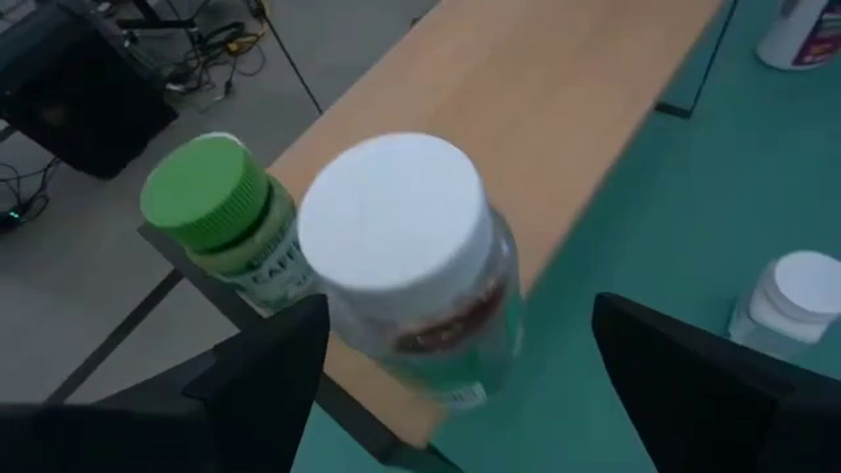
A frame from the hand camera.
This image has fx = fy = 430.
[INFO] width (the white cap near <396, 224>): 4.6 cm.
